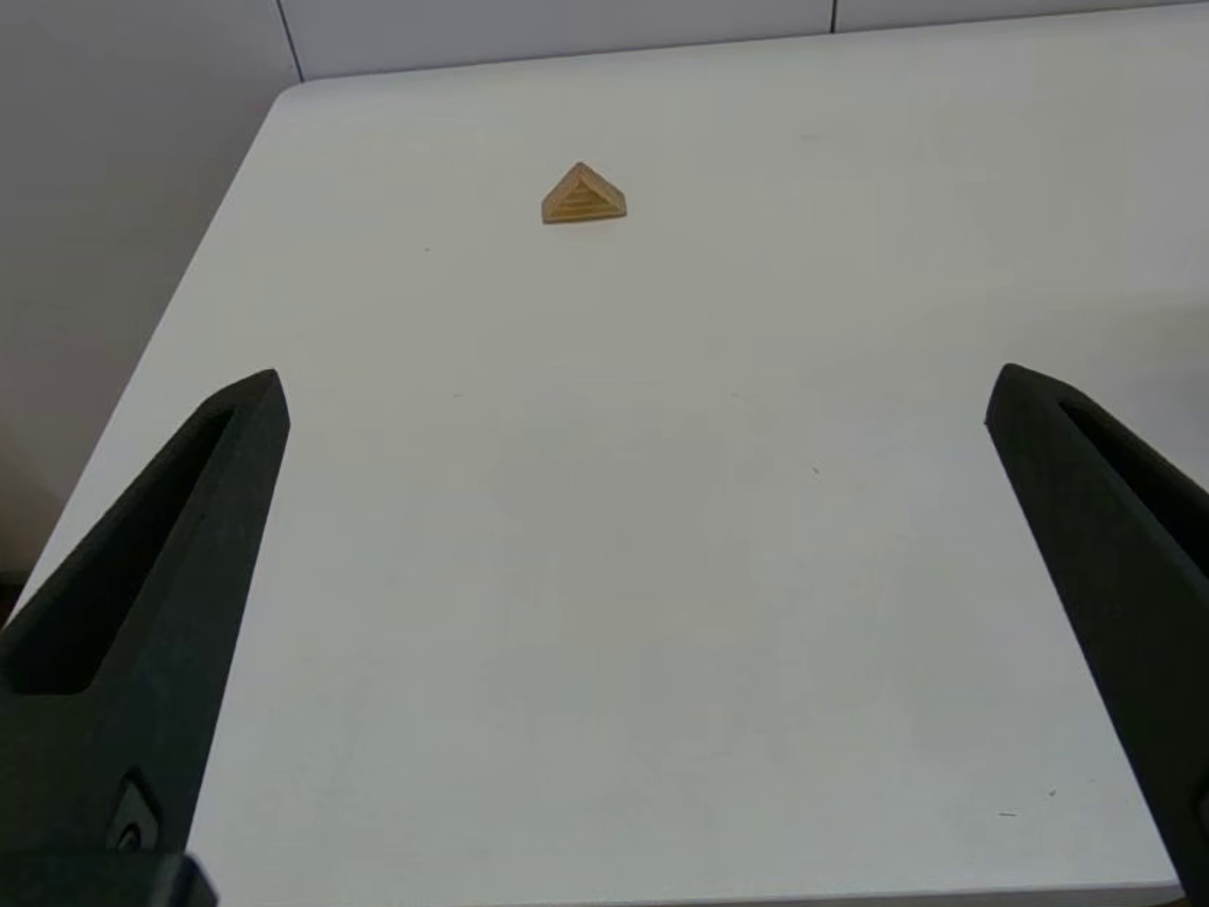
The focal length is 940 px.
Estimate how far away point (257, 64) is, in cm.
69.8
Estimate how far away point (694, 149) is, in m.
0.578
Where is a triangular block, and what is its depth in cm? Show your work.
Pixel: (585, 197)
Edge pixels: (547, 195), (616, 188)
Size in the image = √((616 − 547)² + (195 − 188)²) = 69 px
Physical size ≈ 3.9 cm
Distance from the camera = focal length × physical size / size in the image = 940 × 3.9 / 69 = 53.1 cm
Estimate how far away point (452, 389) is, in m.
0.439
